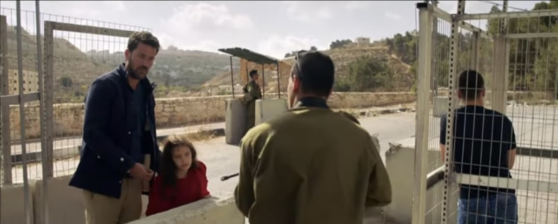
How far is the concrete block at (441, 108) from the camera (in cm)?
310.4
